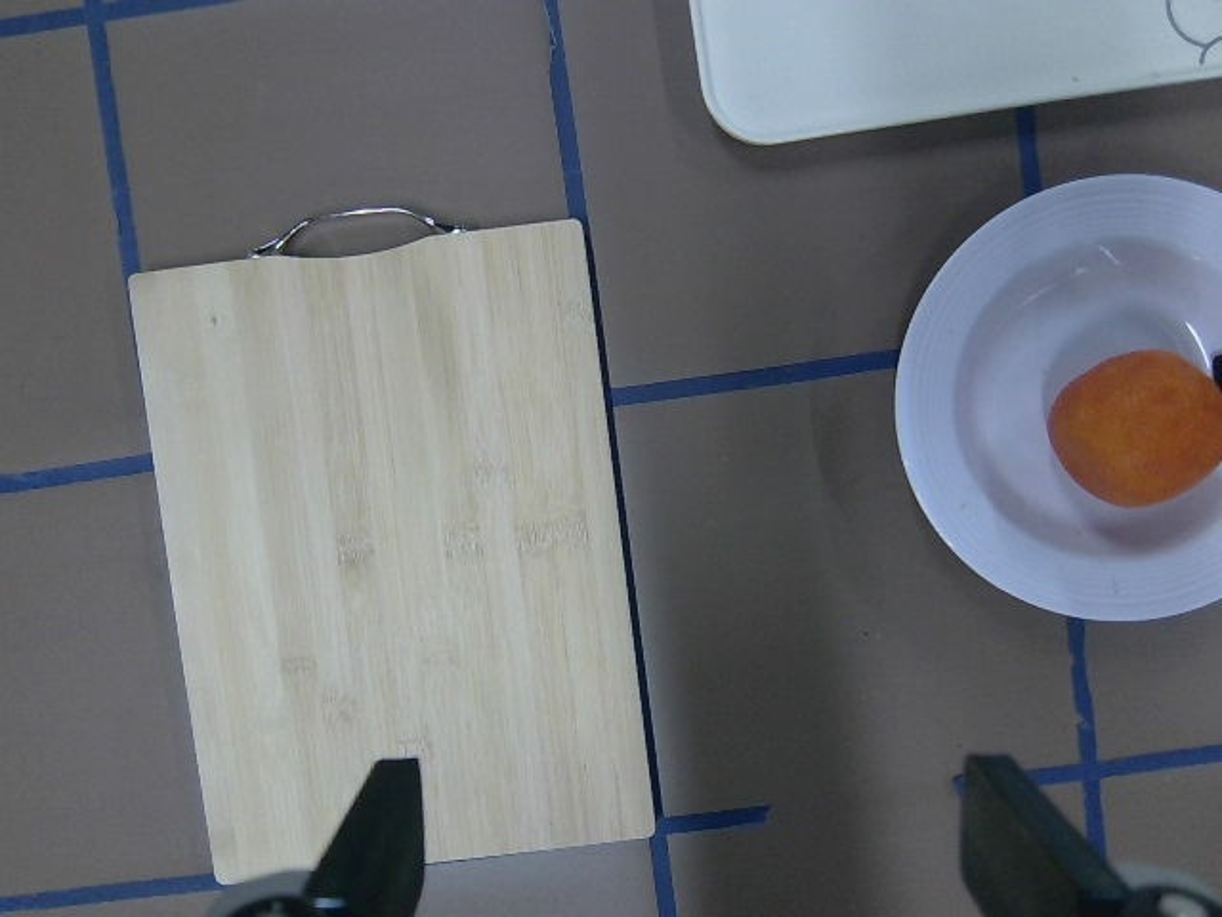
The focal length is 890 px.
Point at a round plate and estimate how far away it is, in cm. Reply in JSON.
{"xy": [1100, 268], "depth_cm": 45.5}
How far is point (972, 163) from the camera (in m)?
0.474
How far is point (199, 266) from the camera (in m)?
0.470
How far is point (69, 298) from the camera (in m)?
0.479
